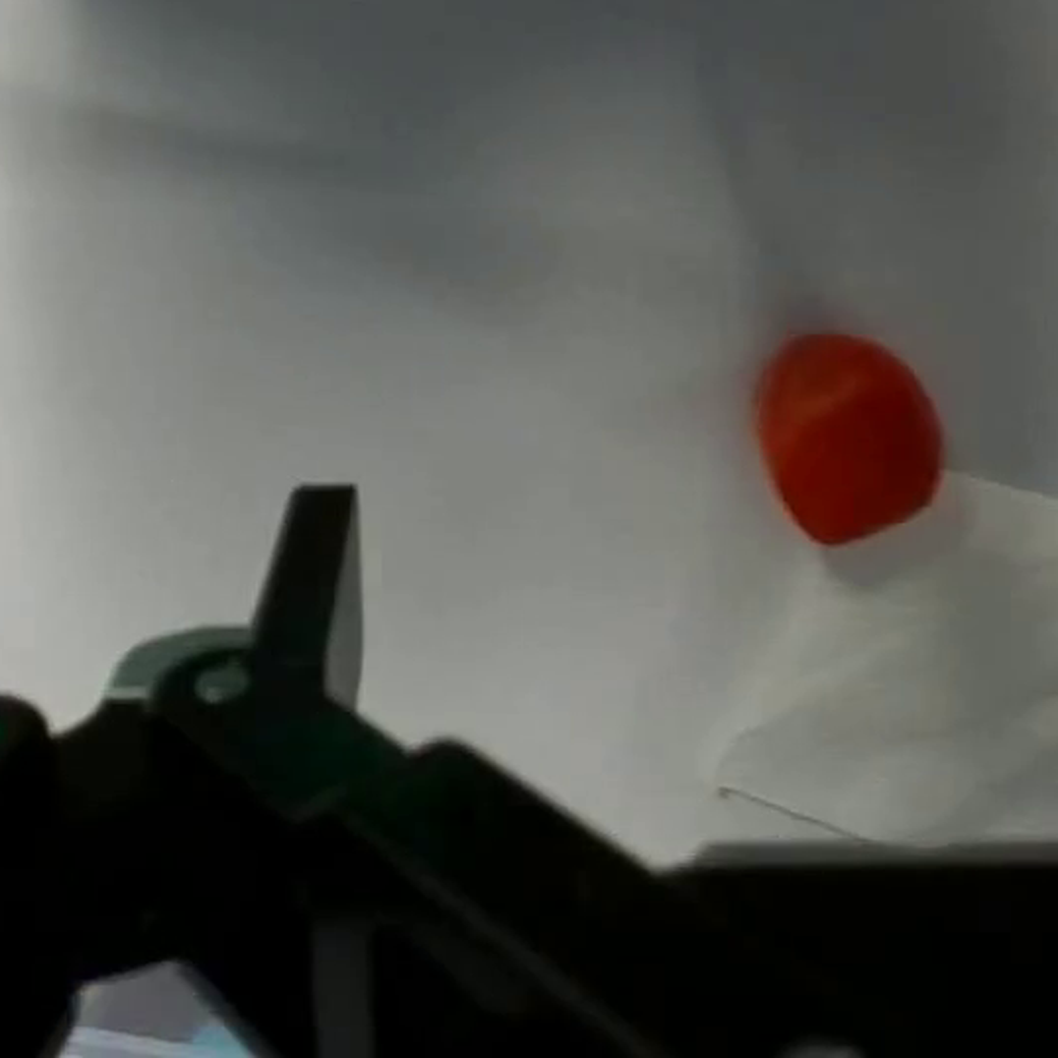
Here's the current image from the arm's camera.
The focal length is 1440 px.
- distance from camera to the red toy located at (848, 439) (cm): 40
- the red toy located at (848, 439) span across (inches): 2
